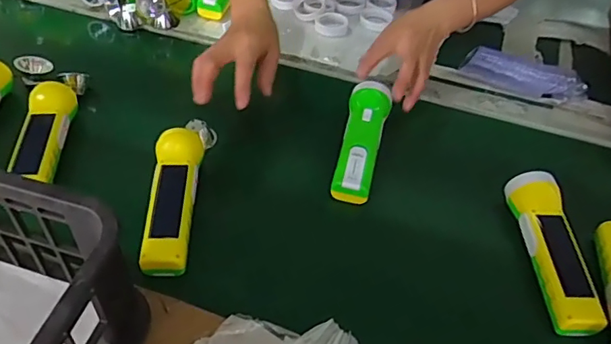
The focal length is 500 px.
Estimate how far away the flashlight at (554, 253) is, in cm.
52.4
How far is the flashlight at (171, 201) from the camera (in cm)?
53.1
